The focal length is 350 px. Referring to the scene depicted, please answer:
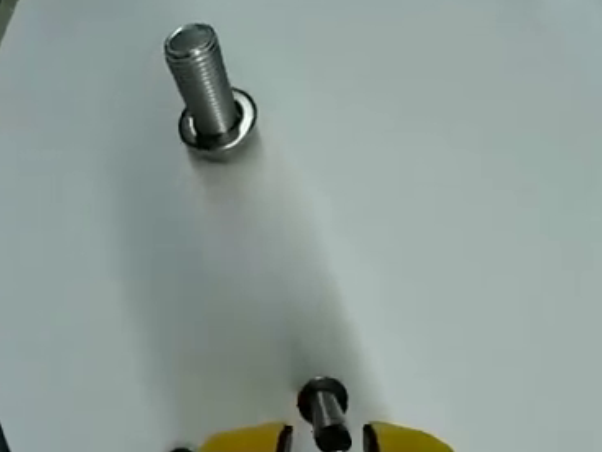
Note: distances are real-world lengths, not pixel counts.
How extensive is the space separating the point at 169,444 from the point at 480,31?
325 millimetres

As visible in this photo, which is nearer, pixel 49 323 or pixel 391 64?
pixel 49 323

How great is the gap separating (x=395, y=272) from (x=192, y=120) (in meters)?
0.117

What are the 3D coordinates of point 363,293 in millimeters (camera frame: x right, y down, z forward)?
(28, 29, 147)

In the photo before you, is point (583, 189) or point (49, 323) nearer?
point (49, 323)

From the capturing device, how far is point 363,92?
0.181m

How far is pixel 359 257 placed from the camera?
0.152m

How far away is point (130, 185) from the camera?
0.537ft

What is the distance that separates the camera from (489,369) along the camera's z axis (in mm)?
136

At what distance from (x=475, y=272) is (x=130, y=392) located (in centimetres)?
17.3

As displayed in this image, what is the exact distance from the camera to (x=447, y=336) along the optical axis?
0.462 feet

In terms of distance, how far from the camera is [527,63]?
0.656 feet

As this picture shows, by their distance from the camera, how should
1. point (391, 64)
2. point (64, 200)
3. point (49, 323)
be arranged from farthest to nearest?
1. point (391, 64)
2. point (64, 200)
3. point (49, 323)

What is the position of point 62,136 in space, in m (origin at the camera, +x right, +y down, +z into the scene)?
(-0.149, -0.062, 0.176)

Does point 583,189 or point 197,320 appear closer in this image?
point 197,320

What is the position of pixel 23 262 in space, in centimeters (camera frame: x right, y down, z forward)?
(-15.9, 1.4, 15.1)

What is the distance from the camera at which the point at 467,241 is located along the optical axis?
15.5cm

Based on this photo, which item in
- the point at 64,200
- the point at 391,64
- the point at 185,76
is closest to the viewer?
the point at 185,76

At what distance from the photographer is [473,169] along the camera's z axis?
0.168 metres

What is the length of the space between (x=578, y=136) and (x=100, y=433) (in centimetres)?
34.1

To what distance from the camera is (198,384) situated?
0.134m

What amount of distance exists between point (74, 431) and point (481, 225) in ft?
0.765

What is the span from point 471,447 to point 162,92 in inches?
9.89
